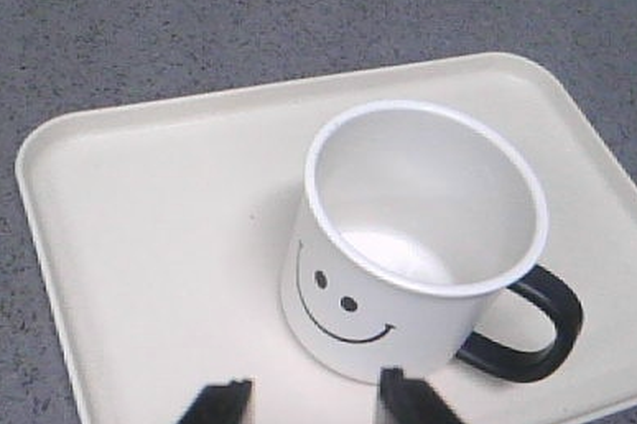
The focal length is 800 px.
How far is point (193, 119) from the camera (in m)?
0.414
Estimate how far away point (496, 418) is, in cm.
34.9
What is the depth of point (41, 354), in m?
0.330
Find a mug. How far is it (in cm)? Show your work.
Pixel: (422, 217)
Edges: (429, 102), (431, 370)
Apparent size = √((431 − 429)² + (370 − 102)²) = 268 px
Actual size ≈ 10.8 cm
Depth = focal length × actual size / apparent size = 800 × 10.8 / 268 = 32.2 cm
